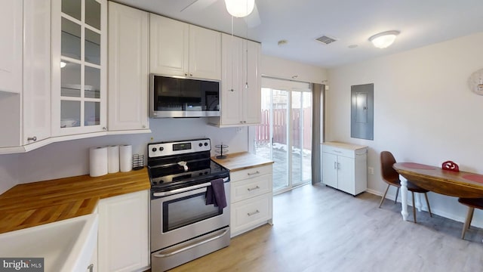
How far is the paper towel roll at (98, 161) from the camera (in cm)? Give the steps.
Edges: (97, 147), (98, 176)
Real size ≈ 29.5 cm
Size in pixels = √((98 − 97)² + (176 − 147)²) = 29 px
Focal length ≈ 200 px
Depth = focal length × real size / size in pixels = 200 × 29.5 / 29 = 203.4 cm
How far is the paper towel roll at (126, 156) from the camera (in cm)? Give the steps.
Edges: (126, 144), (126, 172)
Real size ≈ 29.3 cm
Size in pixels = 172 − 144 = 28 px
Depth = focal length × real size / size in pixels = 200 × 29.3 / 28 = 209.3 cm
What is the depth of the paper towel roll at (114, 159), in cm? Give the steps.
Edges: (113, 145), (113, 173)
Real size ≈ 29.0 cm
Size in pixels = 173 − 145 = 28 px
Depth = focal length × real size / size in pixels = 200 × 29.0 / 28 = 207.1 cm
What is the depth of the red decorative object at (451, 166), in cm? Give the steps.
Edges: (441, 164), (459, 167)
Real size ≈ 24.2 cm
Size in pixels = √((459 − 441)² + (167 − 164)²) = 18 px
Depth = focal length × real size / size in pixels = 200 × 24.2 / 18 = 268.9 cm
